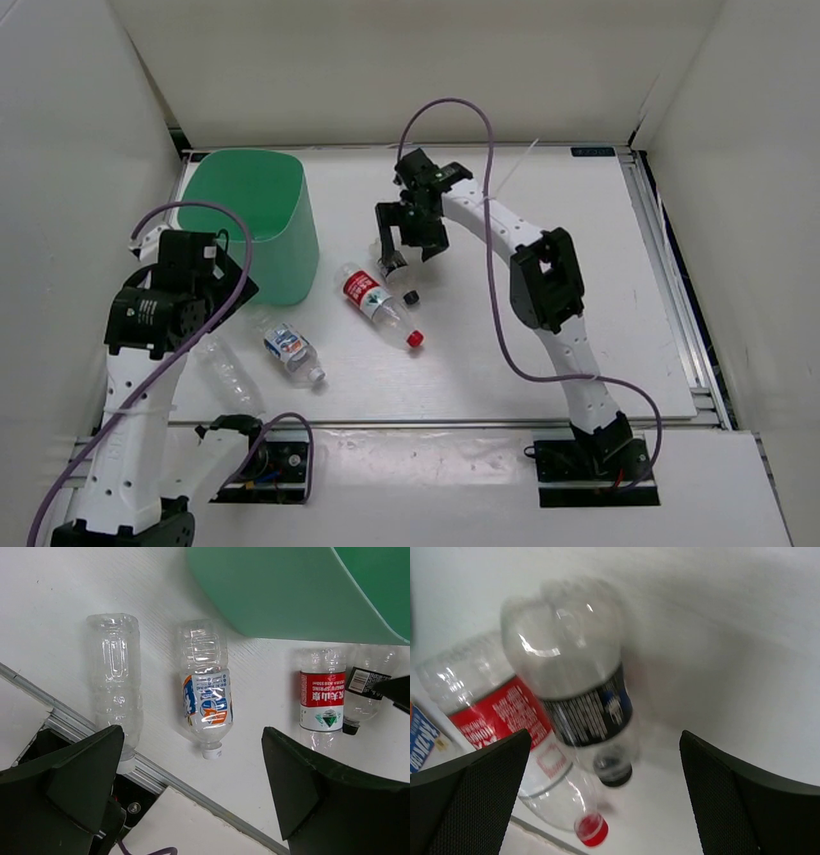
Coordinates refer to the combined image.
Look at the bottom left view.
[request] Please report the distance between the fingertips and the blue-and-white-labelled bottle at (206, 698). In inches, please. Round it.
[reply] Something like 7 inches.
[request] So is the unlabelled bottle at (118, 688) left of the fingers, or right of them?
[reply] Left, no doubt.
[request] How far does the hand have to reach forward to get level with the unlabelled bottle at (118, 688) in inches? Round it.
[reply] The unlabelled bottle at (118, 688) is 6 inches ahead.
